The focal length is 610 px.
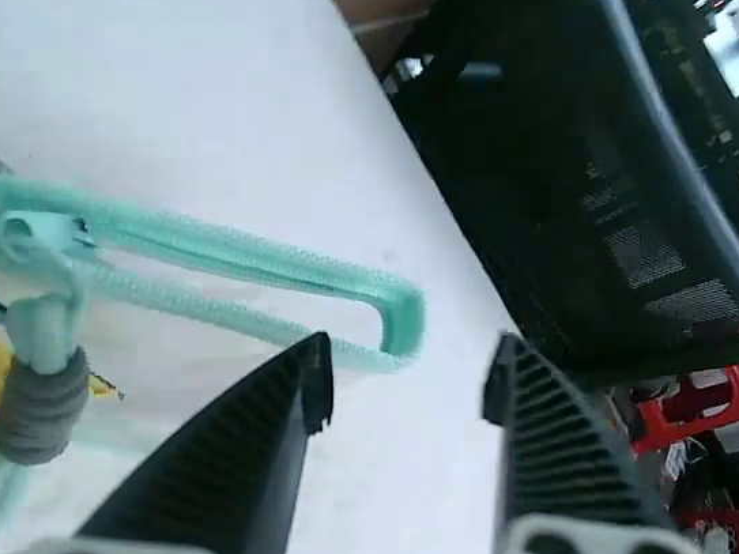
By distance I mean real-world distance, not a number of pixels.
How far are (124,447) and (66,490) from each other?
0.033 meters

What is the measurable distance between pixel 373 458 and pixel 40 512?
19.8 centimetres

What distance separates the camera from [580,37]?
1.810 ft

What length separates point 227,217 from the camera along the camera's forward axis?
420 mm

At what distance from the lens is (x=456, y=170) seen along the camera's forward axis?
0.770m

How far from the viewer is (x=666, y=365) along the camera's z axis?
610 mm

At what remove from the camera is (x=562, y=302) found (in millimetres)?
682

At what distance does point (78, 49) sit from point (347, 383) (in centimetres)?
27.8

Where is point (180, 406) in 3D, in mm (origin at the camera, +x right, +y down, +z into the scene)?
(-106, 72, 346)

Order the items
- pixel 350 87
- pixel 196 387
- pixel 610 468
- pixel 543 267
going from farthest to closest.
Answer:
pixel 543 267 > pixel 350 87 > pixel 196 387 > pixel 610 468

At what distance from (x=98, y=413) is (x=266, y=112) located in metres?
0.260

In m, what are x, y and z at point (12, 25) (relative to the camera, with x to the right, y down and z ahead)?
(-0.216, -0.153, 0.382)

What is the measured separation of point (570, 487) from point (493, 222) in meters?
0.656

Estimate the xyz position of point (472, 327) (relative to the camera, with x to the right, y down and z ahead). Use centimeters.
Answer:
(8.9, 4.3, 52.3)

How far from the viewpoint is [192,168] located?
41.9 cm

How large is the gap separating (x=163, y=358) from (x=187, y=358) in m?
0.013

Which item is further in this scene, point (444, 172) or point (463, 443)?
point (444, 172)

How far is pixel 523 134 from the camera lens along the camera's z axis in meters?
0.665

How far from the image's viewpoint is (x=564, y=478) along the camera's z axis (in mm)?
92

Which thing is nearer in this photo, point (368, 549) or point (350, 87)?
point (368, 549)

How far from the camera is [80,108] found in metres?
0.388

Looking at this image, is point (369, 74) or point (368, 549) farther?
point (369, 74)

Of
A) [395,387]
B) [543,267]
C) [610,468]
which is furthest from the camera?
[543,267]
